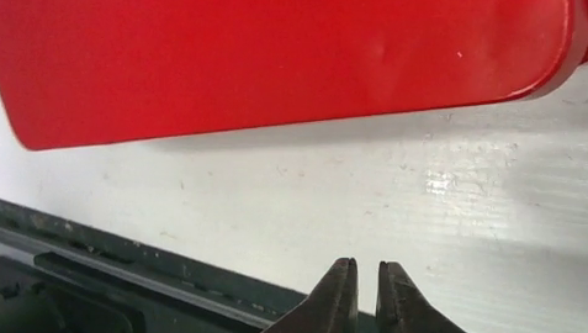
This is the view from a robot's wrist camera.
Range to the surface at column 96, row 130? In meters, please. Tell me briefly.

The surface at column 96, row 130 lies at roughly 0.206 m from the camera.

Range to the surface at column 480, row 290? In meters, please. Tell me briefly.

The surface at column 480, row 290 lies at roughly 0.189 m from the camera.

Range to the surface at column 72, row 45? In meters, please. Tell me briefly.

The surface at column 72, row 45 lies at roughly 0.203 m from the camera.

